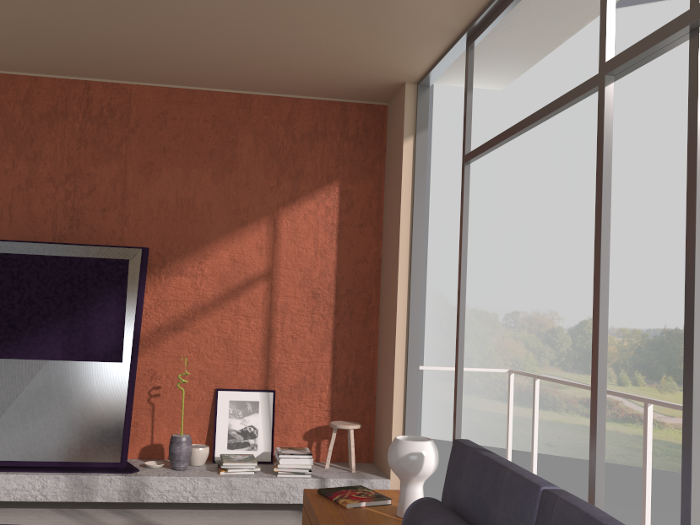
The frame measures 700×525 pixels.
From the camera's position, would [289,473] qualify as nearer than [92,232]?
Yes

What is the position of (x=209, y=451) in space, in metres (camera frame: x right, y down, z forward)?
(-1.08, 1.46, 5.70)

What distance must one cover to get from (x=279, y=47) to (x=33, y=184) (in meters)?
2.21

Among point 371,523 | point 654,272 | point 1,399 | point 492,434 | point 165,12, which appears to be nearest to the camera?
point 371,523

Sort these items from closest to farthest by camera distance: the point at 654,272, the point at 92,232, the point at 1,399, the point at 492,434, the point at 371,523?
the point at 371,523 → the point at 1,399 → the point at 92,232 → the point at 654,272 → the point at 492,434

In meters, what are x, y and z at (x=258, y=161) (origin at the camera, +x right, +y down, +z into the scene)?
(-0.72, -0.80, 5.90)

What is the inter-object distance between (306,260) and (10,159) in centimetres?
237

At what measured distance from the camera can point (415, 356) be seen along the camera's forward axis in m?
5.40

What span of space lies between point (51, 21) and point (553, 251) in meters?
19.0

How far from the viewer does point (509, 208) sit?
22.6 meters

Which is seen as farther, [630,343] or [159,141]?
[630,343]

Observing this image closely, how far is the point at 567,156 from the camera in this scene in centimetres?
2190

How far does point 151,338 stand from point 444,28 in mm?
3101

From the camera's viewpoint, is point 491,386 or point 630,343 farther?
point 491,386

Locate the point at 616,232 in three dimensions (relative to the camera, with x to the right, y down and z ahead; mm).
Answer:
(7386, -828, 21055)

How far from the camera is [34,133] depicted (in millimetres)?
5604

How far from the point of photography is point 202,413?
5704 millimetres

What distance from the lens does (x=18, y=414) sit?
5031mm

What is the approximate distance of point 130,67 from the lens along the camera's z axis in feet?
17.7

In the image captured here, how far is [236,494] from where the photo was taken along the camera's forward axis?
5147 millimetres

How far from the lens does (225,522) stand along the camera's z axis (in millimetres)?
5011

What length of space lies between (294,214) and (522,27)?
2.29 meters

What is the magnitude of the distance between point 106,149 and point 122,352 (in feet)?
5.24
